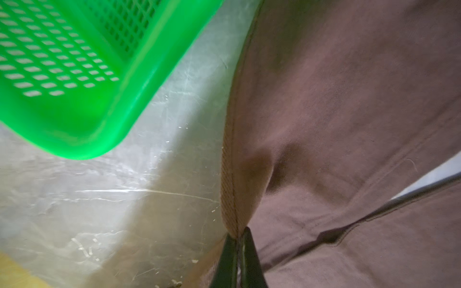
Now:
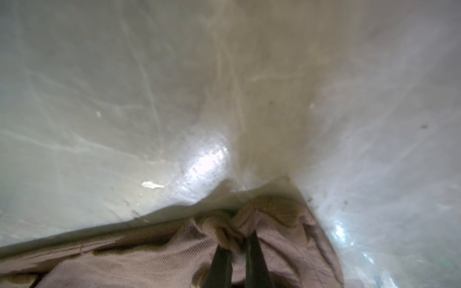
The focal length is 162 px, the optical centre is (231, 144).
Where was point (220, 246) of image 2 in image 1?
moved
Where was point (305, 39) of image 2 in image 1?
out of view
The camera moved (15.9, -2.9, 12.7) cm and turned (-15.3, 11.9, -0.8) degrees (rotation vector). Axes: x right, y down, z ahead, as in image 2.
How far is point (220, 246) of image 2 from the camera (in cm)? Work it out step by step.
Same point in image 1: it moved, so can't triangulate
Estimated depth ≈ 7.7 cm
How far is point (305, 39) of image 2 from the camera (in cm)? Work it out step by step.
Same point in image 1: out of view, so can't triangulate
Estimated depth ≈ 3.9 cm
